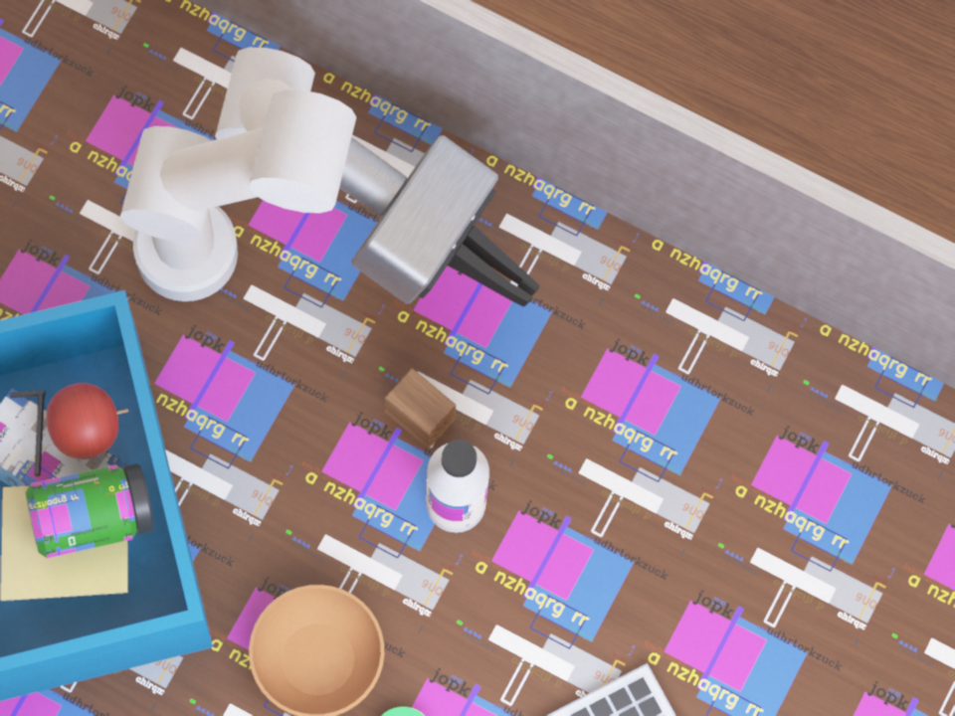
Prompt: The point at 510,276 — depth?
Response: 2.56 metres

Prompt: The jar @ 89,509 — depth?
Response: 2.43 metres

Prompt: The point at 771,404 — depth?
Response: 2.63 metres

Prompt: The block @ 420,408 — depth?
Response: 2.56 metres

